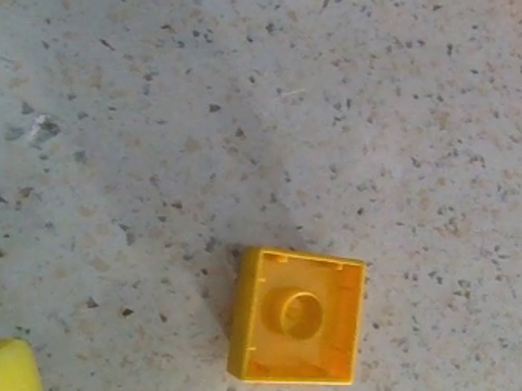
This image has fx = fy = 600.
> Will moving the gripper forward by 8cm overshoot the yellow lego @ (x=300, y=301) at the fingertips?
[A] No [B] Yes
B
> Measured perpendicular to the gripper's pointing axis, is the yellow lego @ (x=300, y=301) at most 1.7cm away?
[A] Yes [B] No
B
